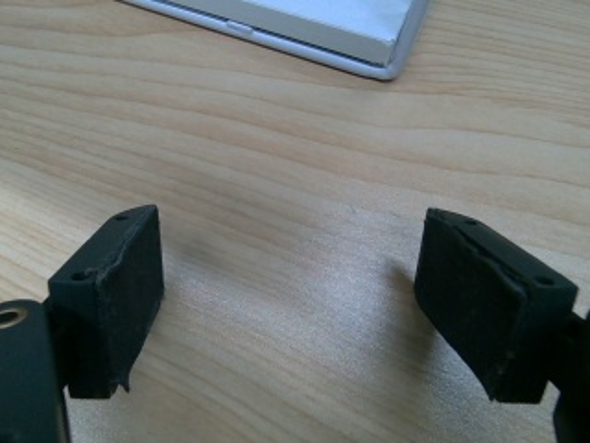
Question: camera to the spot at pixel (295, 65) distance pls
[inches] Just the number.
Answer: 5.7

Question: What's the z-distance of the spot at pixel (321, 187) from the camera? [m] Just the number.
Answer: 0.121

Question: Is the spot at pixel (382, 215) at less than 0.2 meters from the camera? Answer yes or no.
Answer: yes

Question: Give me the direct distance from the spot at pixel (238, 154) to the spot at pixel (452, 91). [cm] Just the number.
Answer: 7.9

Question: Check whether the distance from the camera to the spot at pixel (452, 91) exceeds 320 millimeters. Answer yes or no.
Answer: no

